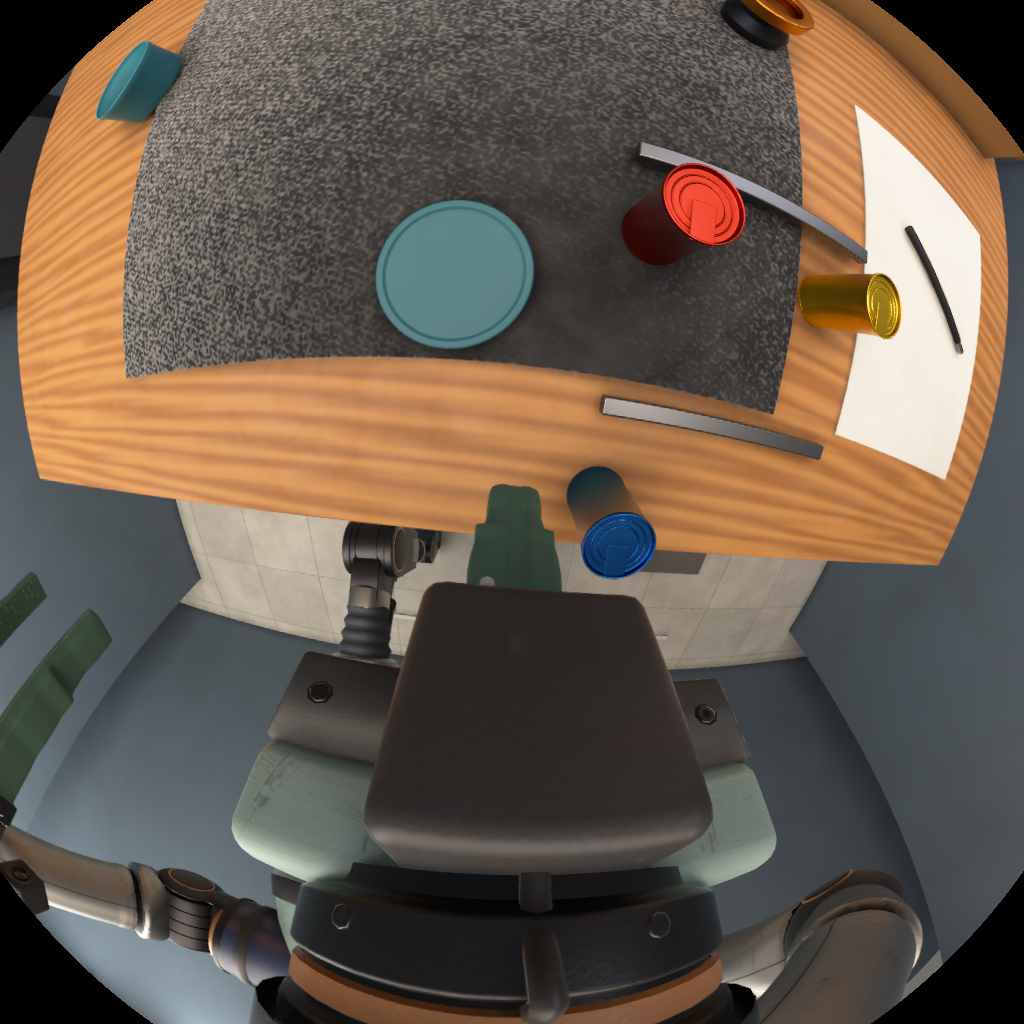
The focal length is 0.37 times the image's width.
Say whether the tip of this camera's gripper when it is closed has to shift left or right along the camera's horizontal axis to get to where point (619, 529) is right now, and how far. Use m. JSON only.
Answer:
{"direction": "right", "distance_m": 0.064}

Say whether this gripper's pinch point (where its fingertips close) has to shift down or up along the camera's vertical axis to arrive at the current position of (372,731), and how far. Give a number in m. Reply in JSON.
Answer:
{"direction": "down", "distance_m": 0.038}

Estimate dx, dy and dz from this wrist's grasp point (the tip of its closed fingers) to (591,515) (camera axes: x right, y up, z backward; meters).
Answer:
(0.048, -0.006, -0.059)

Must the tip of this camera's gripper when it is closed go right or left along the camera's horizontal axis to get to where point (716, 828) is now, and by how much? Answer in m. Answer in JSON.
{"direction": "right", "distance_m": 0.029}

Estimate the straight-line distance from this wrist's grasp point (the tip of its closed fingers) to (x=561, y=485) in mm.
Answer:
128

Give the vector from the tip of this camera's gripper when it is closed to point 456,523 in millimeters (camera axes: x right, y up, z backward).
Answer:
(-46, -14, -138)

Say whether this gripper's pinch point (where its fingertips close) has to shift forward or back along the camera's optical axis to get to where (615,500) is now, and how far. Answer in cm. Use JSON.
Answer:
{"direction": "forward", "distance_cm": 6.0}

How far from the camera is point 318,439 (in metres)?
0.27

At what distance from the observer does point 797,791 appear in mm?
863

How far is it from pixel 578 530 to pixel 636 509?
40mm

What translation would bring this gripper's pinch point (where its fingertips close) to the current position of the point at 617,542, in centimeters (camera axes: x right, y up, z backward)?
(6.4, -2.3, -5.6)

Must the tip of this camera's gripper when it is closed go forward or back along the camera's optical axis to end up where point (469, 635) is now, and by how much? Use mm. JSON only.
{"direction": "back", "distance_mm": 127}

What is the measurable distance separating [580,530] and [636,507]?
0.04m

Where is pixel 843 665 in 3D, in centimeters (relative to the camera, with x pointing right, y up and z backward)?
(134.4, -62.2, -101.7)

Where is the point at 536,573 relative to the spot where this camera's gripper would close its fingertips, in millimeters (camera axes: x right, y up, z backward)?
(6, -22, 62)

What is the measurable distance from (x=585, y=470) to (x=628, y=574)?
89 mm

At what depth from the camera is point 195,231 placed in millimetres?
173

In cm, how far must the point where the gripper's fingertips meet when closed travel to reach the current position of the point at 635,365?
14.7

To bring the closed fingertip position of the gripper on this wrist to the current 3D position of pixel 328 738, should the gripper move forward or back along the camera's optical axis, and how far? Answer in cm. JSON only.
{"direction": "back", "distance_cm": 12.3}

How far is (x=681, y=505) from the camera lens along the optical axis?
29.7 cm
